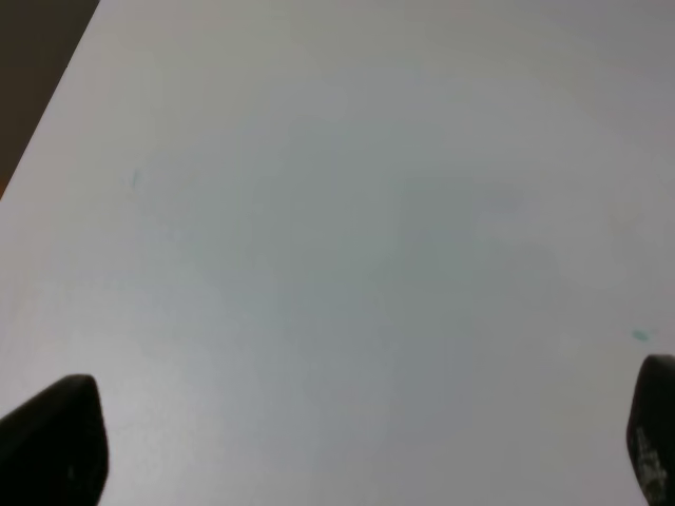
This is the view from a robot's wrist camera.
1. Determine whether the spot at (x=341, y=323) is located at a distance greater than 60 cm from the camera.
no
2. Compute the depth of the spot at (x=294, y=325) in camera coordinates. I need it in cm. Use a full sentence.
Relative to the camera, the spot at (x=294, y=325) sits at a depth of 36.5 cm.
3. From the camera, how far is the spot at (x=321, y=211) in cm? Use a full sentence.
Relative to the camera, the spot at (x=321, y=211) sits at a depth of 40.8 cm.
4. How far do you reckon the spot at (x=336, y=342) is from the spot at (x=321, y=211) in cm? Use a full sentence.
The direct distance between the spot at (x=336, y=342) and the spot at (x=321, y=211) works out to 9.0 cm.
5. Verify: the spot at (x=342, y=353) has smaller depth from the camera than the spot at (x=641, y=25).
yes
